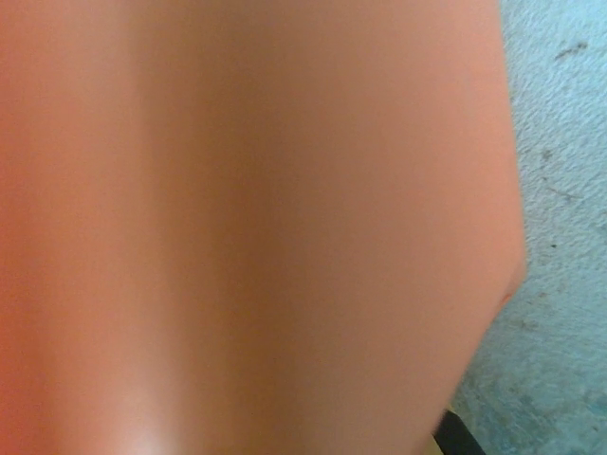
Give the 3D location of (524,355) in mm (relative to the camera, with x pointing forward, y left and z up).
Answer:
(70, -42, -25)

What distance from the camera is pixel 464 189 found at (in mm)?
69

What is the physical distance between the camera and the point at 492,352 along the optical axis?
7.4 centimetres

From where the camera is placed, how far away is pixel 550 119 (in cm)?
6.5

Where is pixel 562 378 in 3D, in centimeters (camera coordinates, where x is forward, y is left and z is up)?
(6.7, -4.7, -2.8)

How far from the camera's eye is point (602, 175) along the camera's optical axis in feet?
0.20

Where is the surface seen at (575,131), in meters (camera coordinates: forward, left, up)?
(0.063, -0.046, 0.016)

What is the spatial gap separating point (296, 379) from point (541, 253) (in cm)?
4.9

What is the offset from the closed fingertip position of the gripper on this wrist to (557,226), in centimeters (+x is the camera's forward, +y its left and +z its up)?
(-2.8, -4.5, 3.4)

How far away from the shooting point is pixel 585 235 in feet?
0.21

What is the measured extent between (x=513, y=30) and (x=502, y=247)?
0.129ft

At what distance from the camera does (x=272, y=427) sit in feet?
0.19

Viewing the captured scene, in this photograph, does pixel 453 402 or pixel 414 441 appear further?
pixel 453 402

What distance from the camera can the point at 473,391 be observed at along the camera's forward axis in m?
0.08

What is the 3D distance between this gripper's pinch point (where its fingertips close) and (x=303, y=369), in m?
0.03

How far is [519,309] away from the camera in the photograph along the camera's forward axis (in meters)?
0.07

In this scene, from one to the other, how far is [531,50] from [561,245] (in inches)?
1.37

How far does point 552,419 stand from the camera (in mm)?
69

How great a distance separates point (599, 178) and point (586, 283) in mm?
18

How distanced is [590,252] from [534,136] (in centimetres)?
2.2
